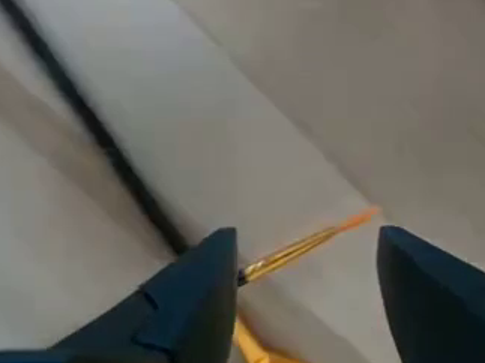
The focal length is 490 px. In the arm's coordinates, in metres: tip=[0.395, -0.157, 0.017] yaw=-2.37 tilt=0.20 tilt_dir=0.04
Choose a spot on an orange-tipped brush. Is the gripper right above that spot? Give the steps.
Orange-tipped brush: pixel (298, 255)
Where the gripper would land: (324, 218)
Gap right in the picture ≈ -0.007 m
Gap up in the picture ≈ -0.011 m
Picture right, in the arm's axes = (cos(yaw), sin(yaw)) = (cos(-2.37), sin(-2.37)) = (-0.717, -0.697)
Picture up, in the arm's axes = (-sin(yaw), cos(yaw)) = (0.697, -0.717)
Move = gap right × picture right + gap up × picture up = -0.007 × (-0.717, -0.697) + (-0.011) × (0.697, -0.717) = (-0.003, 0.013) m
New position = tip + move = (0.395, -0.157) + (-0.003, 0.013) = (0.392, -0.144) m
Distance to move = √((-0.003)² + 0.013²) = 0.013 m
Lined up (within 0.02 m)? 0.013 < 0.02, so yes
